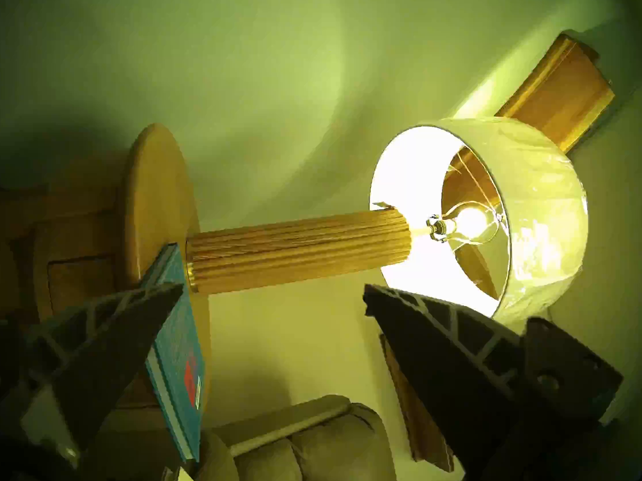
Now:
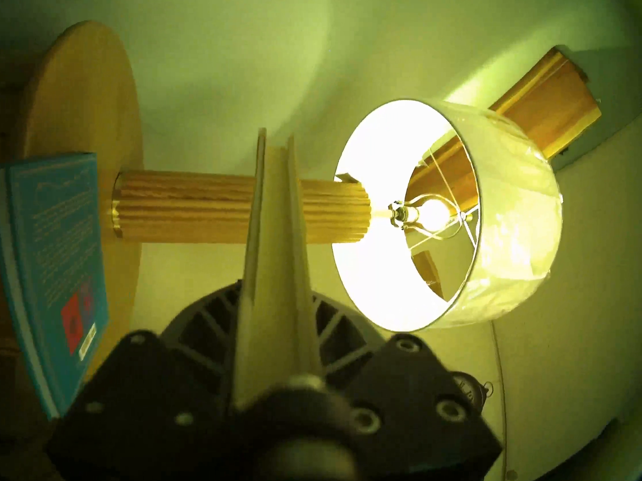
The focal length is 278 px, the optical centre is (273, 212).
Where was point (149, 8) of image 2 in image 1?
[179, 81]
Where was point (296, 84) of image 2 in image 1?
[321, 118]
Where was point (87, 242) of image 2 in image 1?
[186, 316]
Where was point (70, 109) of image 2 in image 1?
[154, 215]
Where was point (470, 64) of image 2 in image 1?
[484, 66]
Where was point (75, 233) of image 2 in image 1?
[180, 315]
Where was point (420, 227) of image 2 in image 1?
[459, 237]
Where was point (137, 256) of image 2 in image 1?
[206, 300]
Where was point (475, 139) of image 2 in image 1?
[495, 161]
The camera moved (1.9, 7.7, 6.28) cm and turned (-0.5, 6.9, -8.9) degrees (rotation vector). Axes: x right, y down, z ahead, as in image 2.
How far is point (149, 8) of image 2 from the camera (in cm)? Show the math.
In image 1: (179, 81)
Lens distortion: too large to triangulate
Depth ≈ 46.7 cm
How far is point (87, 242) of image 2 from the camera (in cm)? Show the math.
In image 1: (186, 316)
Lens distortion: too large to triangulate
Depth ≈ 26.8 cm
